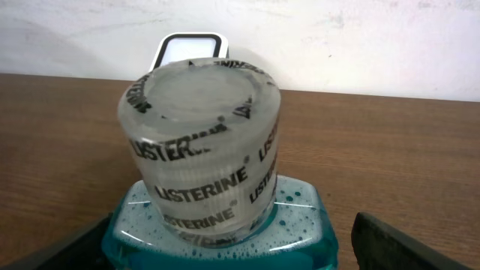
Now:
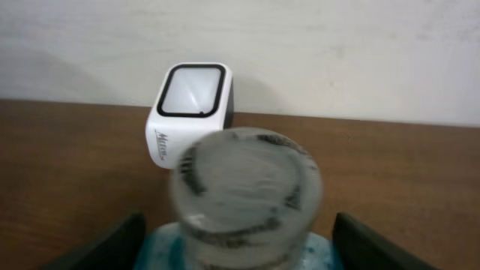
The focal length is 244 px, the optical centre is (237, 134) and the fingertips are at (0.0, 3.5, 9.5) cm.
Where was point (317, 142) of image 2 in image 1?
[312, 116]
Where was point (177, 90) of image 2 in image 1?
[171, 60]
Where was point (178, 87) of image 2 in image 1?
[173, 57]
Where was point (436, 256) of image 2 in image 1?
[428, 221]
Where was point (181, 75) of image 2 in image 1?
[175, 45]
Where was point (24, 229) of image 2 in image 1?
[19, 198]
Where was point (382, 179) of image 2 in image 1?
[377, 150]
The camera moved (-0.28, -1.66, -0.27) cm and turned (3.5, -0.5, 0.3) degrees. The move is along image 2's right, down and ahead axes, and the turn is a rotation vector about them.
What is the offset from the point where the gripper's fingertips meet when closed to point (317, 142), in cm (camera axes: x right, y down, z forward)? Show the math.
Match in image 1: (312, 116)
Lens distortion: small, but the shift is too small to rely on once the turn is undone
Depth by eye ≈ 32.3 cm
Right of the camera = (x − centre x) × depth / focal length = (317 − 237) × 32.3 / 244 = 10.6 cm
Down from the camera = (y − centre y) × depth / focal length = (142 − 134) × 32.3 / 244 = 1.1 cm
From the fingertips = (right, down, depth) − fingertips = (10.6, 1.1, 32.3) − (0.0, 3.5, 9.5) = (10.6, -2.4, 22.8) cm
Is that point where the fingertips would close? no
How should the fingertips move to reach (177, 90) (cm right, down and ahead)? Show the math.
Match in image 1: (171, 60)
Lens distortion: small
With the camera's turn undone = (171, 60) rotated by (-3.5, 0.5, -0.3) degrees = (174, 76)
Shift in y = 76 − 90 = -14 px
Pixels from centre = 76 − 134 = -58 px
Depth = (focal length × move down − pixels from centre × move ahead) / shift = (244 × (-1.66) − (-58) × (-0.27)) / (-14) = (-405.04 − 15.66) / (-14) = -420.7 / (-14) = 30.1 cm
Right of the camera = (x − centre x) × depth / focal length = (177 − 237) × 30.1 / 244 = -7.4 cm
Down from the camera = (y − centre y) × depth / focal length = (90 − 134) × 30.1 / 244 = -5.4 cm
From the fingertips = (right, down, depth) − fingertips = (-7.4, -5.4, 30.1) − (0.0, 3.5, 9.5) = (-7.4, -8.9, 20.6) cm
Is that point where the fingertips would close? no
